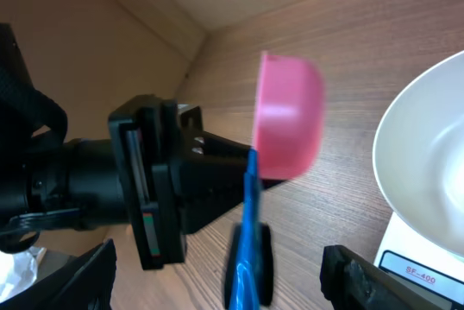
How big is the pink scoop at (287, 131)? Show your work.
True size ~ 6.7 cm
Edge pixels: (283, 179), (294, 57)
Size in pixels = sqrt((294 - 283)**2 + (179 - 57)**2) = 122 px
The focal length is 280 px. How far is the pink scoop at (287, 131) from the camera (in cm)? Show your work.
Distance = focal length * true size / size in pixels = 280 * 6.7 / 122 = 15.4 cm
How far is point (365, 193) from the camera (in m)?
0.335
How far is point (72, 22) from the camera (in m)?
0.691
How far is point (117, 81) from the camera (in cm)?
77.0
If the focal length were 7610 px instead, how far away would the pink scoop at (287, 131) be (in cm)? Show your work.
Distance = focal length * true size / size in pixels = 7610 * 6.7 / 122 = 417.9 cm
